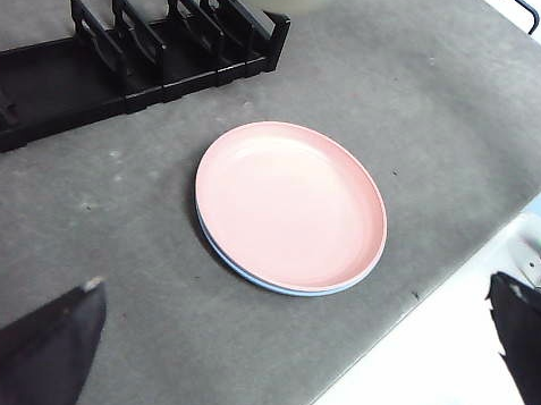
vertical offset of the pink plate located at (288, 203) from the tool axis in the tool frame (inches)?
6.1 in down
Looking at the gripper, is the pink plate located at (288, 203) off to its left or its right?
left
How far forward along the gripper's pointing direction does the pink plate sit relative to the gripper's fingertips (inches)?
15.4 in
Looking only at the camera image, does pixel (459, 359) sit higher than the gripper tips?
no
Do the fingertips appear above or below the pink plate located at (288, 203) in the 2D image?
below
